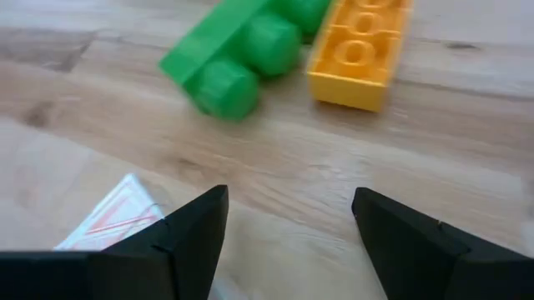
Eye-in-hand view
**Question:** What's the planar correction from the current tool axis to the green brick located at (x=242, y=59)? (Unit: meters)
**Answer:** The gripper should go 0.023 meters left and 0.051 meters up.

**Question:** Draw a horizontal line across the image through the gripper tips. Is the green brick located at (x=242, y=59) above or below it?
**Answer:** The green brick located at (x=242, y=59) appears above the gripper tips in the image.

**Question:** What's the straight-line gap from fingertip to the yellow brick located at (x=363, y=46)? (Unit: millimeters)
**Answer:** Estimated at 69 millimeters.

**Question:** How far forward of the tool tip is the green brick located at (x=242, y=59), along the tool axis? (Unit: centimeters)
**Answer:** I'd say 4.1 centimeters.

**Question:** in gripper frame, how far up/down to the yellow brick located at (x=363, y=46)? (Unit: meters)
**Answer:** Move the gripper 0.057 meters up.

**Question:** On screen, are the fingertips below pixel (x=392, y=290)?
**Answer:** No.

